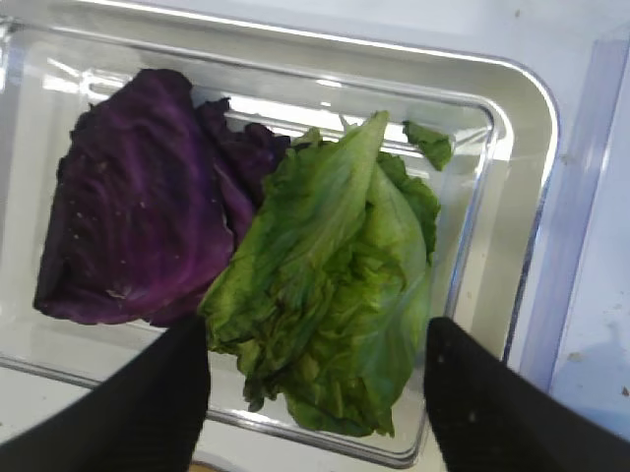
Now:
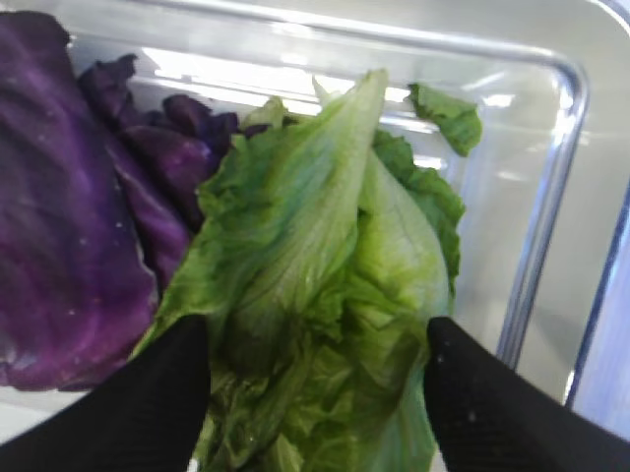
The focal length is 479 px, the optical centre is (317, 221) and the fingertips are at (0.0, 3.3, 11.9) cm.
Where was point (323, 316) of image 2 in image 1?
[341, 265]
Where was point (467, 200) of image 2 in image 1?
[442, 201]
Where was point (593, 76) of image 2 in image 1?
[515, 119]
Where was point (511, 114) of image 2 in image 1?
[470, 143]
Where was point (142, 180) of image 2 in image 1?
[228, 174]
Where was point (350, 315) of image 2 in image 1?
[359, 264]
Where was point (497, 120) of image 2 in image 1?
[461, 146]
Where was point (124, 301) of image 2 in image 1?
[212, 250]
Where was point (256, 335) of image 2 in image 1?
[293, 282]
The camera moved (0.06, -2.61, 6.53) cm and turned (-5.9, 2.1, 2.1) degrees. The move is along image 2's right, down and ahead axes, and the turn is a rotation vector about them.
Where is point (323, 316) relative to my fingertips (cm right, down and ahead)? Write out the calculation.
In image 1: (341, 265)
Lens distortion: small
With the camera's turn undone = (341, 265) rotated by (5.9, -2.1, -2.1) degrees = (324, 215)
Disparity in y = 215 − 316 = -101 px
Pixels from centre = 215 − 221 = -6 px
Depth = (focal length × move down − pixels from centre × move ahead) ÷ disparity = (479 × (-2.61) − (-6) × 6.53) ÷ (-101) = (-1250.19 − (-39.18)) ÷ (-101) = -1211.01 ÷ (-101) = 12.0 cm
Right of the camera = (x − centre x) × depth ÷ focal length = (323 − 317) × 12.0 ÷ 479 = 0.2 cm
Down from the camera = (y − centre y) × depth ÷ focal length = (316 − 221) × 12.0 ÷ 479 = 2.4 cm
From the fingertips = (right, down, depth) − fingertips = (0.2, 2.4, 12.0) − (0.0, 3.3, 11.9) = (0.2, -0.9, 0.1) cm
Is that point where the fingertips would close? yes
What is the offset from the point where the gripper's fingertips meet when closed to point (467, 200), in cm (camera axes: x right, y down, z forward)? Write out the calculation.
In image 1: (442, 201)
Lens distortion: small
With the camera's turn undone = (442, 201) rotated by (5.9, -2.1, -2.1) degrees = (423, 147)
Disparity in y = 147 − 200 = -53 px
Pixels from centre = 147 − 221 = -74 px
Depth = (focal length × move down − pixels from centre × move ahead) ÷ disparity = (479 × (-2.61) − (-74) × 6.53) ÷ (-53) = (-1250.19 − (-483.22)) ÷ (-53) = -766.97 ÷ (-53) = 14.5 cm
Right of the camera = (x − centre x) × depth ÷ focal length = (467 − 317) × 14.5 ÷ 479 = 4.5 cm
Down from the camera = (y − centre y) × depth ÷ focal length = (200 − 221) × 14.5 ÷ 479 = -0.6 cm
From the fingertips = (right, down, depth) − fingertips = (4.5, -0.6, 14.5) − (0.0, 3.3, 11.9) = (4.5, -3.9, 2.6) cm
Is that point where the fingertips would close? no
